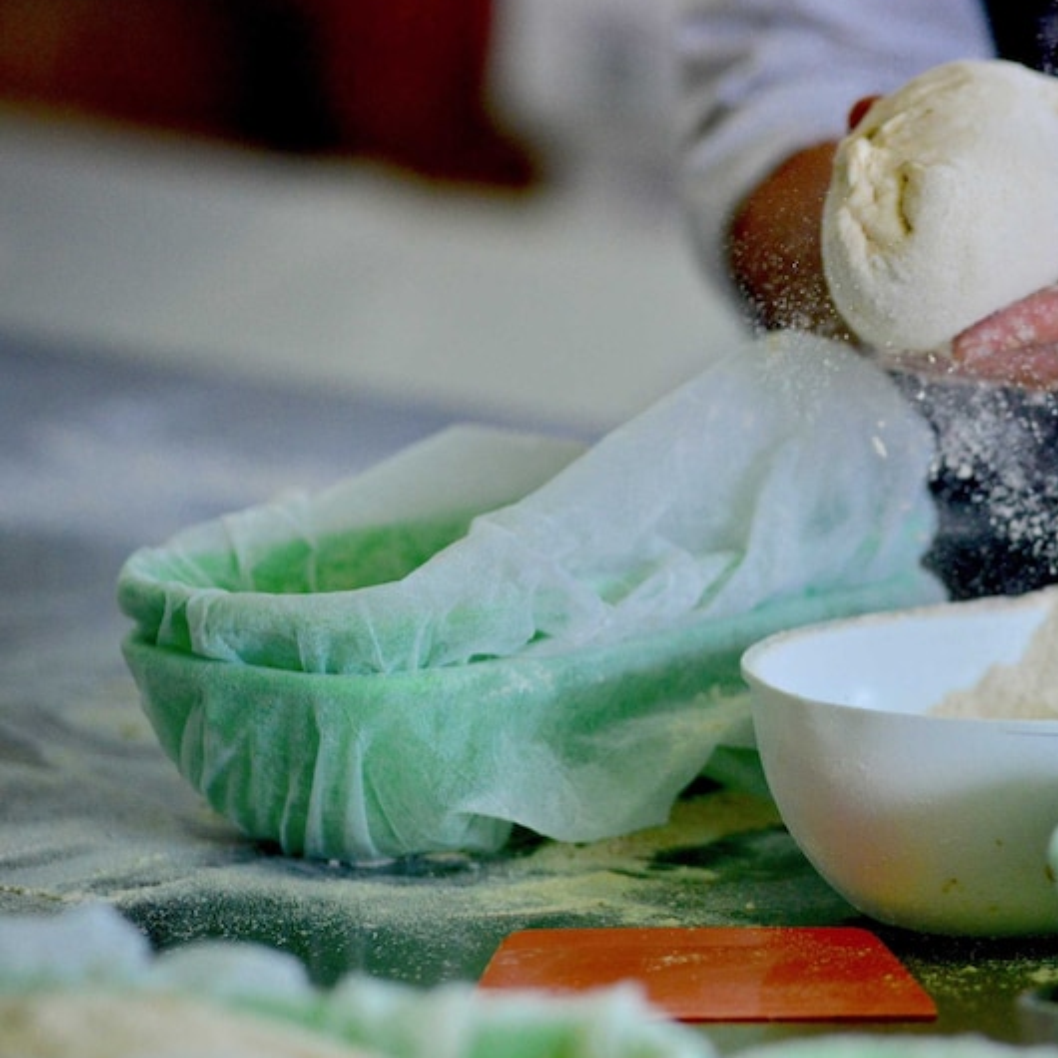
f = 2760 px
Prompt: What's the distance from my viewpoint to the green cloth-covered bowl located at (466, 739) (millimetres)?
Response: Around 912 mm.

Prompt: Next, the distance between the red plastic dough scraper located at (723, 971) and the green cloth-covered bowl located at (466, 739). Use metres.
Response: 0.144 m

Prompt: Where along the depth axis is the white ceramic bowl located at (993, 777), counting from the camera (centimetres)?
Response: It's 81.7 cm away.

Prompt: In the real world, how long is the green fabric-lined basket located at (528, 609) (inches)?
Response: 11.0 in.

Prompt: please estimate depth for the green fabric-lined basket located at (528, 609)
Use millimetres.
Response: Maybe 920 mm.

